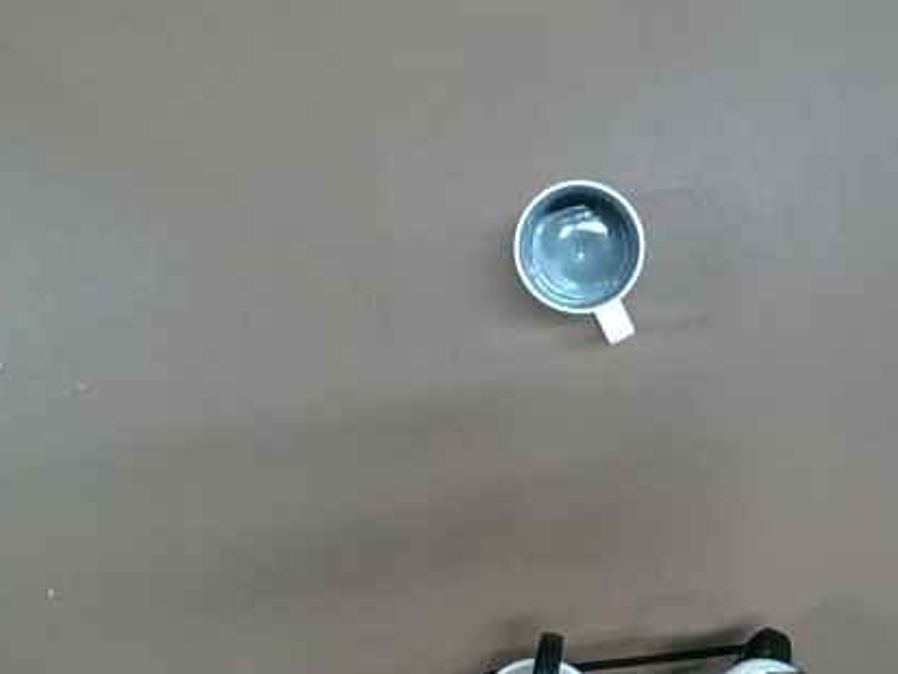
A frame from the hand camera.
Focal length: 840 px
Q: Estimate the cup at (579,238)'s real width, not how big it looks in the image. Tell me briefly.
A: The true width of the cup at (579,238) is 8.4 centimetres.
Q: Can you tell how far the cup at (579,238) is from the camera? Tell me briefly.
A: The range from the camera to the cup at (579,238) is 57.6 centimetres.
